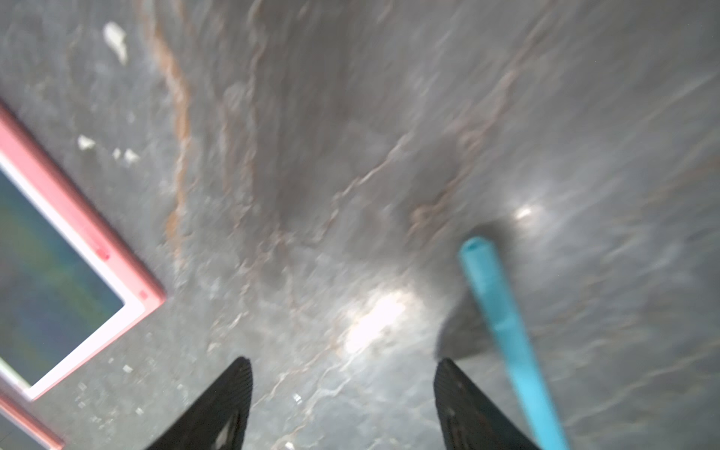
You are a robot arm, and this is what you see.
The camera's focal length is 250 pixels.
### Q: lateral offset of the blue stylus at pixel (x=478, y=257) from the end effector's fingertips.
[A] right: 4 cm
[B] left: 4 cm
A

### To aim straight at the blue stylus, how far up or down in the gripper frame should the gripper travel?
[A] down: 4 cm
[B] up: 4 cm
B

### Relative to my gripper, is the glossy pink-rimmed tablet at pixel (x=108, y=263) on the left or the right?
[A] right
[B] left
B

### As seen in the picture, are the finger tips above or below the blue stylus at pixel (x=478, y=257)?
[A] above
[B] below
B

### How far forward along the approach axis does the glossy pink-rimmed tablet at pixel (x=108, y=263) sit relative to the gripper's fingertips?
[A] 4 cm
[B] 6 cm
A

